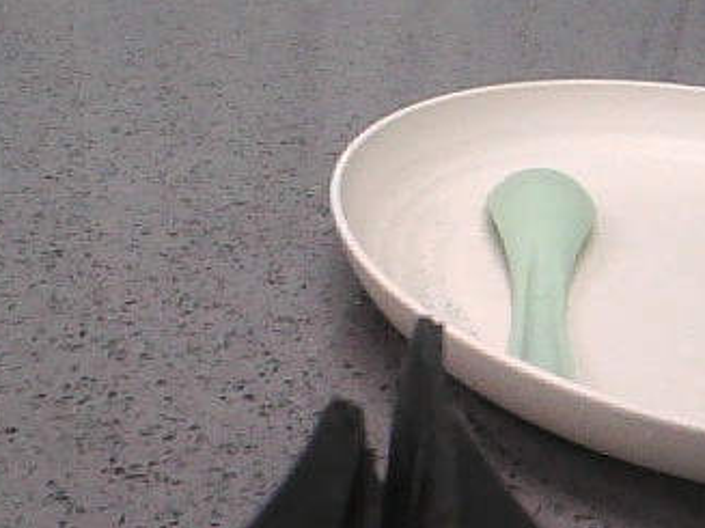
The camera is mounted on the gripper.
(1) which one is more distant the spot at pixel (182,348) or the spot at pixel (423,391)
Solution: spot at pixel (182,348)
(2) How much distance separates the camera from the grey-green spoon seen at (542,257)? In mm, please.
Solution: 307
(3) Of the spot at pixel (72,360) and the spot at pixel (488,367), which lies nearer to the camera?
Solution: spot at pixel (488,367)
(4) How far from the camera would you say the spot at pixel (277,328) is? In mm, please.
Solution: 289
